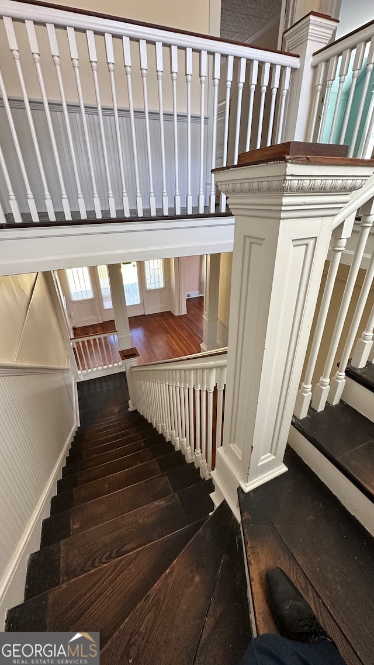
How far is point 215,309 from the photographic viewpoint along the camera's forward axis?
459 cm

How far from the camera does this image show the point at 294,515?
864mm

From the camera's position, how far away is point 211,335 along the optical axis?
480cm

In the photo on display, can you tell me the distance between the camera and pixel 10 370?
59.4 inches

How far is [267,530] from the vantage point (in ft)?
2.73

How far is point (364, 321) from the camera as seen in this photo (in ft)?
5.84

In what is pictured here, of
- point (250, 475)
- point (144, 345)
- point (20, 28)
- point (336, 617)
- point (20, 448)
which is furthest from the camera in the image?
point (144, 345)

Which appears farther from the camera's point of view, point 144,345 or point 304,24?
point 144,345

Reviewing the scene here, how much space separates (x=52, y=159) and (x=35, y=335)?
1.54 metres

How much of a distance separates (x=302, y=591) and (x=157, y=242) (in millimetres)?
1647

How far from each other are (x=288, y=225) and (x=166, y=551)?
1287 millimetres

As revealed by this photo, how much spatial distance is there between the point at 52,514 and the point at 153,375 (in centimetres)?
111

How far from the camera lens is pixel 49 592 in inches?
41.9

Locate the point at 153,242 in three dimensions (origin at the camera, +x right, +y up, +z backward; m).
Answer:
(-0.21, 0.56, -1.68)

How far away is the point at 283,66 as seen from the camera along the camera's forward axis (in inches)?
64.8

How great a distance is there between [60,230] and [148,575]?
1.64 meters

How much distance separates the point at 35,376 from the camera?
6.81 feet

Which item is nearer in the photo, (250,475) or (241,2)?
(250,475)

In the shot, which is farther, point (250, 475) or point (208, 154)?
point (208, 154)

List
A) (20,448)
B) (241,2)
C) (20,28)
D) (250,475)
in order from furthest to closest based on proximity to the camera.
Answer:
(241,2) > (20,28) > (20,448) > (250,475)

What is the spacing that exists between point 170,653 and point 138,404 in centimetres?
291

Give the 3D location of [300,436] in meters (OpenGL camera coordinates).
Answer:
(0.43, -0.39, -1.02)

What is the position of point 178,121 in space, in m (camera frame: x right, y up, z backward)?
(-0.08, 1.87, -2.39)
